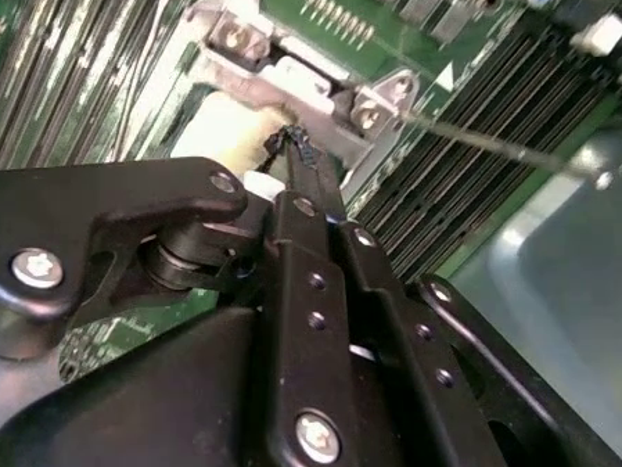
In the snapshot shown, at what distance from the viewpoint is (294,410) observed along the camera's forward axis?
0.068 meters

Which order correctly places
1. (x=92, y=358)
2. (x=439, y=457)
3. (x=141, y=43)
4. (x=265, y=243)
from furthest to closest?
1. (x=92, y=358)
2. (x=141, y=43)
3. (x=265, y=243)
4. (x=439, y=457)

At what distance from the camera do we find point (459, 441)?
0.078m

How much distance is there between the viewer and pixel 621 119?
18.0cm

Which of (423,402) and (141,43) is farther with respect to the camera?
(141,43)

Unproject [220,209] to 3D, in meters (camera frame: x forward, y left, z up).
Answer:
(0.109, 0.018, 0.005)

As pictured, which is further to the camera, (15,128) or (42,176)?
(15,128)

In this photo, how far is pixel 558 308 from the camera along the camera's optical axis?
172 mm

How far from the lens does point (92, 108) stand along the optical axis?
0.522 feet

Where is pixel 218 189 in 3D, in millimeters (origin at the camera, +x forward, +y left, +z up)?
(112, 19, 9)

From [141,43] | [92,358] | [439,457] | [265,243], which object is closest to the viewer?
[439,457]

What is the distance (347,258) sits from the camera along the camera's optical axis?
12.1 cm

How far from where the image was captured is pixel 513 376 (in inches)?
4.35

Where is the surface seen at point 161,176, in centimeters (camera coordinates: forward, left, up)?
(10.5, 2.9, 1.1)

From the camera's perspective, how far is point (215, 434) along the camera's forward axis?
6.8cm

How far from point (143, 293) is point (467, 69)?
0.117 metres

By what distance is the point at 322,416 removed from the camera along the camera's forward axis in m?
0.070

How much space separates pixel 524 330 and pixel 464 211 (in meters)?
0.043

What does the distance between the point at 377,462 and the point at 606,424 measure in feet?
0.309

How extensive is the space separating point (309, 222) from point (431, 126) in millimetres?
74

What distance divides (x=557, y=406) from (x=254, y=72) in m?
0.109

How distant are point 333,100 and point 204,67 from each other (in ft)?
0.130

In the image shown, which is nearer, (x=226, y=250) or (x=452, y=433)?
(x=452, y=433)
